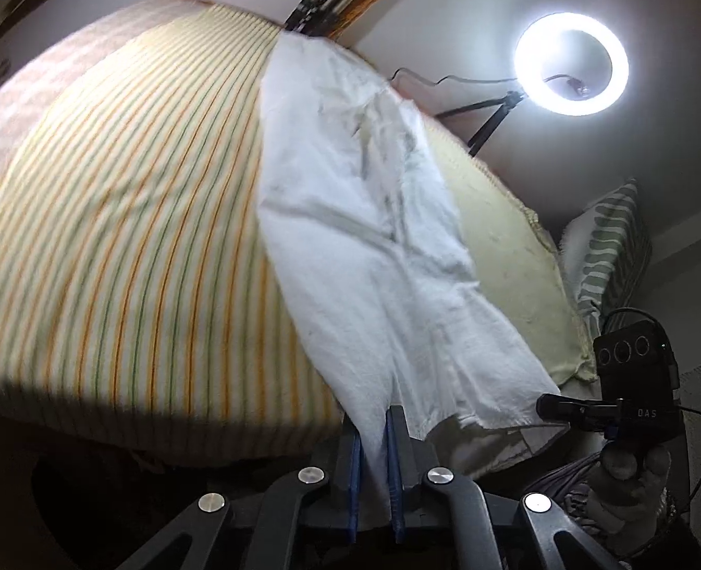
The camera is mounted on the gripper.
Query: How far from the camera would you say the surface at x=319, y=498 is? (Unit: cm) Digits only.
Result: 6.6
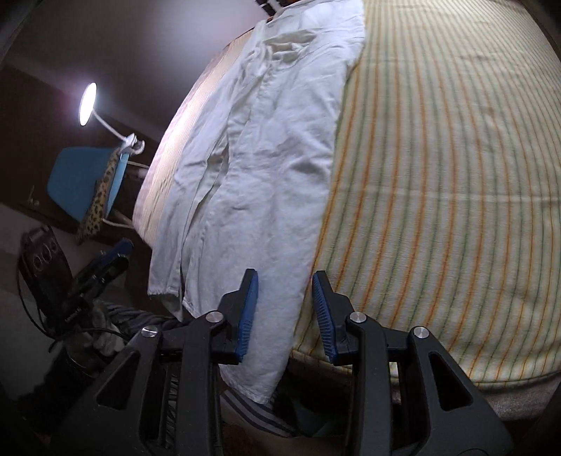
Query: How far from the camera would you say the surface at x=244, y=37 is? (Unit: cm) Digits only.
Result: 39.2
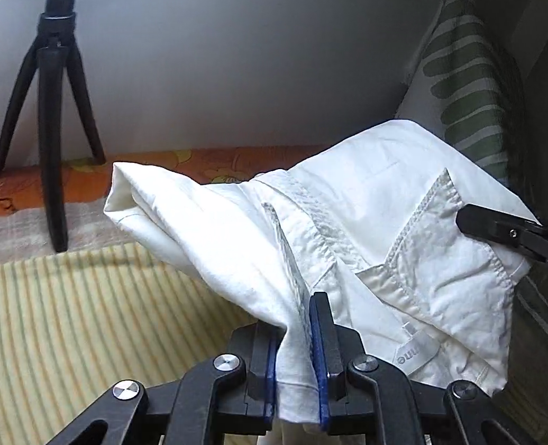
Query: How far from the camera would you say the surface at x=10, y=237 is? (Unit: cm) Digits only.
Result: 19.5
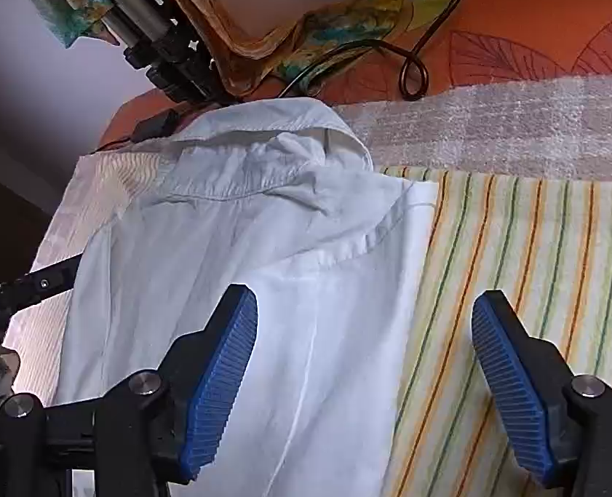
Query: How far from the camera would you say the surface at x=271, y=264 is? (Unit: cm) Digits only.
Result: 18.9
